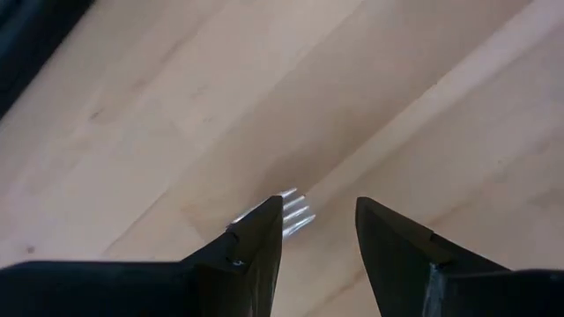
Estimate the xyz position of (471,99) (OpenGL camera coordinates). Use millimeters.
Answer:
(79, 26, -119)

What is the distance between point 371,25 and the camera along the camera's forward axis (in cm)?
12.4

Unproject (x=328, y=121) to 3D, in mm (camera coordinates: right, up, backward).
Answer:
(20, 18, -130)

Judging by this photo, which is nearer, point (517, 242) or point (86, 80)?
point (517, 242)

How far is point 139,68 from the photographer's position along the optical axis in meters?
0.146

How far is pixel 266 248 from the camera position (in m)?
0.077

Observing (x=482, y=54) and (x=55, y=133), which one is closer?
(x=482, y=54)

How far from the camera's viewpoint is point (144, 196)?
0.151 meters

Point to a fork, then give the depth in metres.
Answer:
(295, 211), 0.136 metres

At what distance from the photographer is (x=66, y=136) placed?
15.8cm

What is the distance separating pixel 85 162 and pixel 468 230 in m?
0.195

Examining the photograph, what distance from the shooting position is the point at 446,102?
121 mm

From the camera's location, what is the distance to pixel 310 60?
5.11 inches

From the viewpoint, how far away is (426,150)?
0.123m

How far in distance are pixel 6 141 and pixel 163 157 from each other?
102 millimetres

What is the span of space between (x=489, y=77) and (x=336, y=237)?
0.094 metres

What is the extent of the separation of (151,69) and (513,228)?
0.183 meters

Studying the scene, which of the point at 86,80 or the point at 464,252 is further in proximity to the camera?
the point at 86,80
